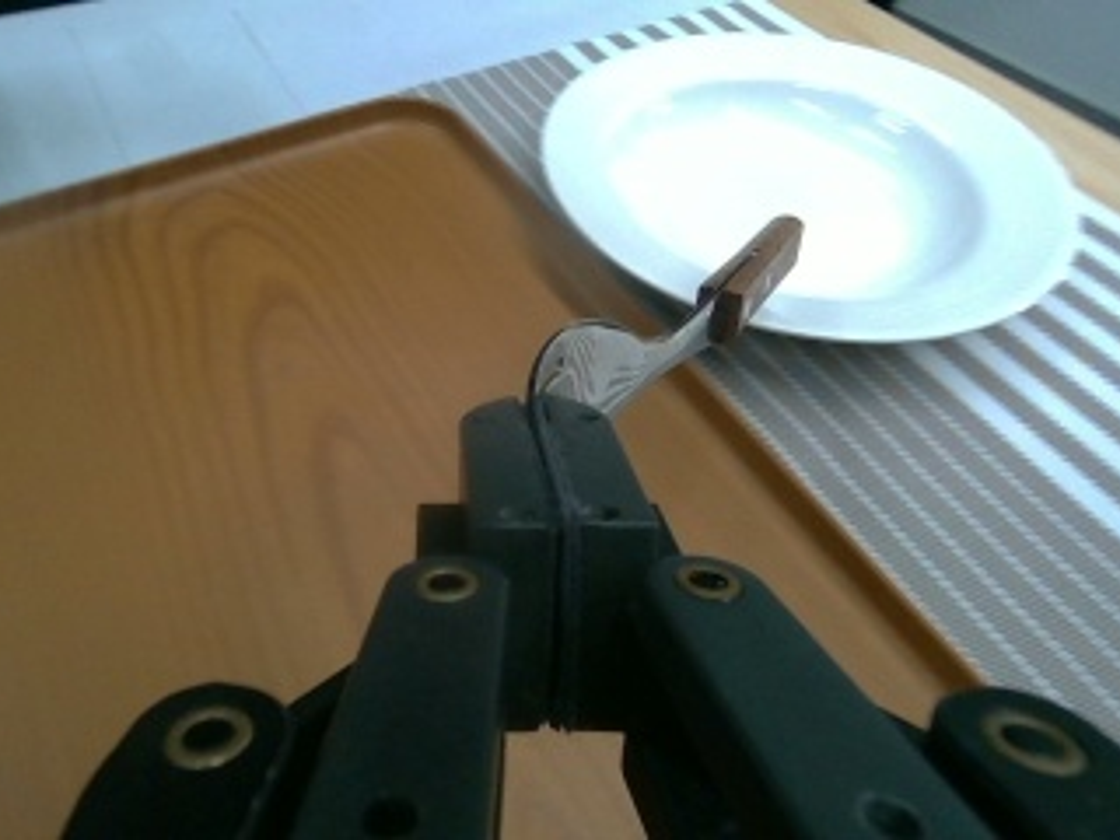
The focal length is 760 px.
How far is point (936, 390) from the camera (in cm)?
27.9
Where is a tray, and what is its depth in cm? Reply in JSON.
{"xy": [190, 348], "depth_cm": 29.0}
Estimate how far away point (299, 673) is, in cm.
21.5
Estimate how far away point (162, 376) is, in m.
0.283
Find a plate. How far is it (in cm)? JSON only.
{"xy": [722, 131], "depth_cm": 36.4}
